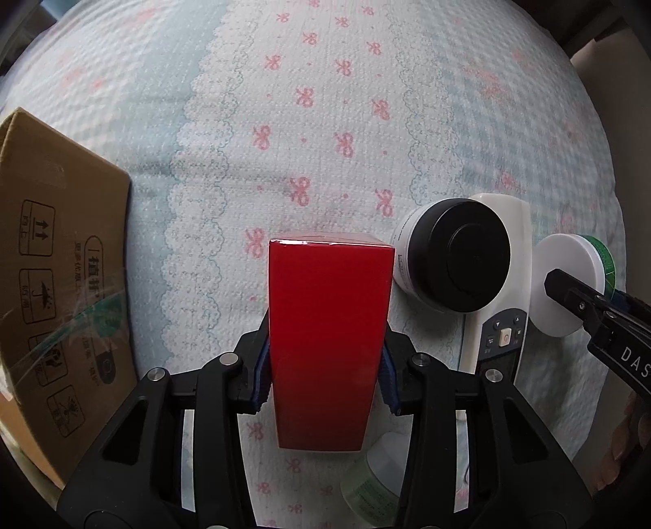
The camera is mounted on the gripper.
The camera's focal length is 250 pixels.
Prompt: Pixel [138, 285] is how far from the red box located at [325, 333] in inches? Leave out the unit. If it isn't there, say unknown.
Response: 4.8

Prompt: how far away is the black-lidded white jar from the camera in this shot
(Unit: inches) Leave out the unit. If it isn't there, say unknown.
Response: 3.7

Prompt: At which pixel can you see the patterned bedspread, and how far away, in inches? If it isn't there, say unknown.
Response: [305, 121], 5.3 inches

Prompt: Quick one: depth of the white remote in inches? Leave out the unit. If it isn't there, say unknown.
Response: 5.1

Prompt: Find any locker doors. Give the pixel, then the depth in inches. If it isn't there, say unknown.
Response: unknown

